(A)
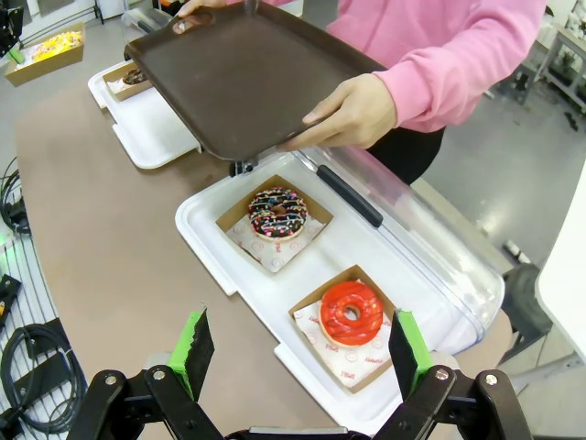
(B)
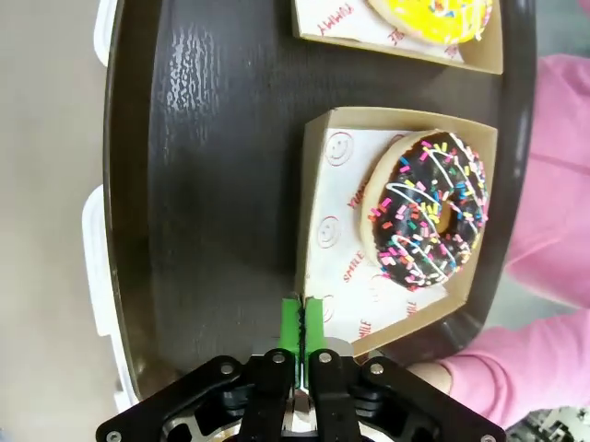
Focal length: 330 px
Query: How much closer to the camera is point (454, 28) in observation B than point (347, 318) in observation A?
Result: 292 millimeters
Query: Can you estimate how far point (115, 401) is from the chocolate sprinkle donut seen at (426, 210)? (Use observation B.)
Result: 476 millimeters
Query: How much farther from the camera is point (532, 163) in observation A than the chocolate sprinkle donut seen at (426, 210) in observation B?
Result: 1993 millimeters
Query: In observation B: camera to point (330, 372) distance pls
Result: 96 millimeters
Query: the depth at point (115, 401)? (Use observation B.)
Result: 389 millimeters
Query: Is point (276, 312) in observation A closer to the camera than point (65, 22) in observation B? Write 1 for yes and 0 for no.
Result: 0
